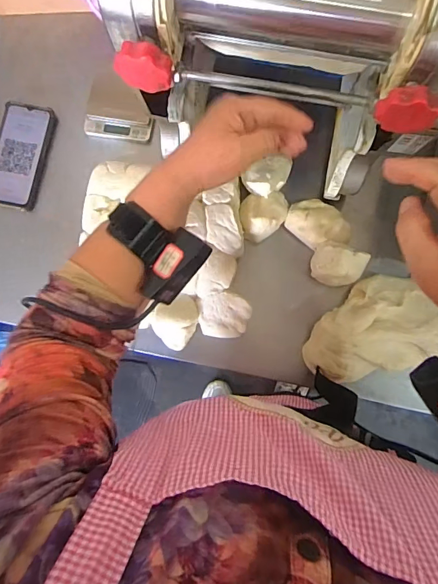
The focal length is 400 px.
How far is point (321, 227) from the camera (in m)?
0.567
